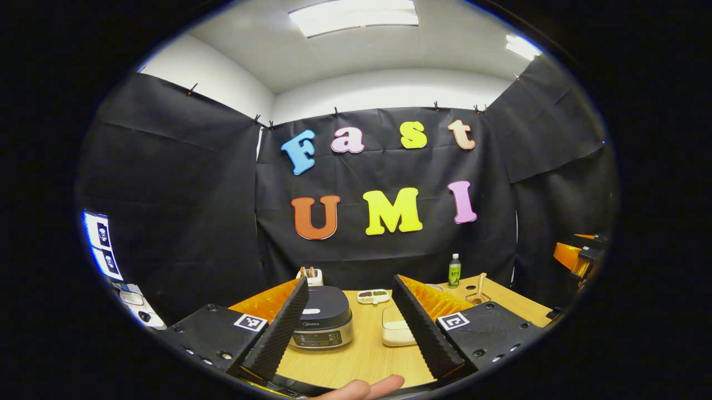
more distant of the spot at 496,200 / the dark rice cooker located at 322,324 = the spot at 496,200
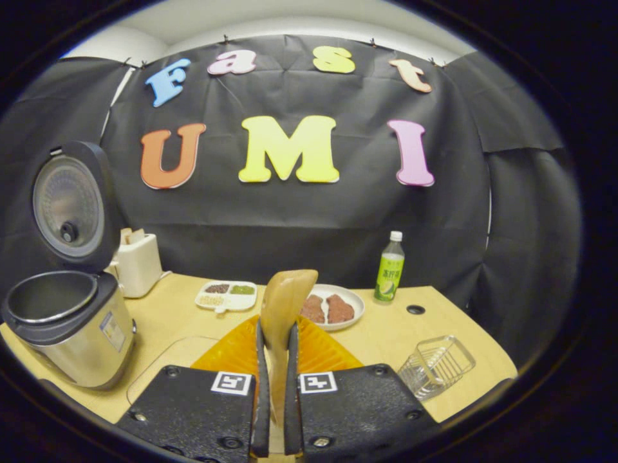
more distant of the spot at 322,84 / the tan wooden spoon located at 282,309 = the spot at 322,84
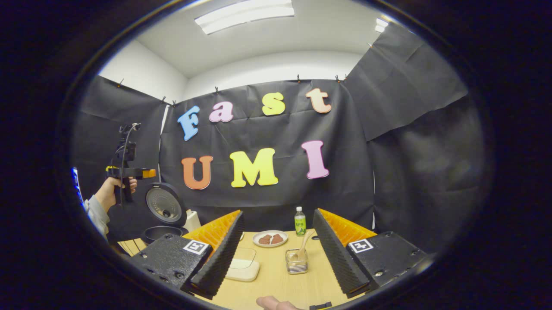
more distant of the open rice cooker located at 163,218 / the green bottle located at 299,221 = the green bottle
